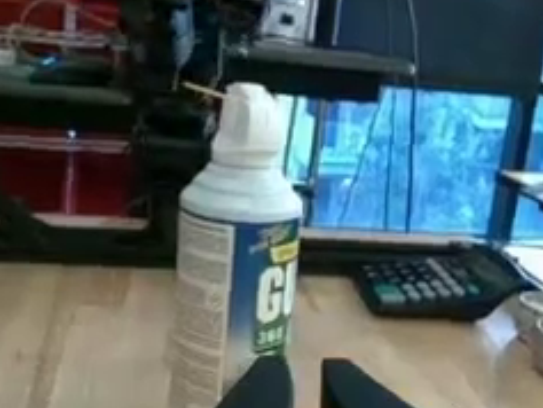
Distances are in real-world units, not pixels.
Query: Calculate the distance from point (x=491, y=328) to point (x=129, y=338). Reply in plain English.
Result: I'd say 33 cm.
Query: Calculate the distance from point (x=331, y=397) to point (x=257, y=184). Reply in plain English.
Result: I'd say 29 cm.
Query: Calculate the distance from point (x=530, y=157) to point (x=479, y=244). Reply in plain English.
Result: I'd say 314 cm.
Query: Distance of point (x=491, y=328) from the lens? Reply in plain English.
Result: Estimated at 68 cm.
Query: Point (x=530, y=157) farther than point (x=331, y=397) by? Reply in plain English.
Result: By about 369 cm.
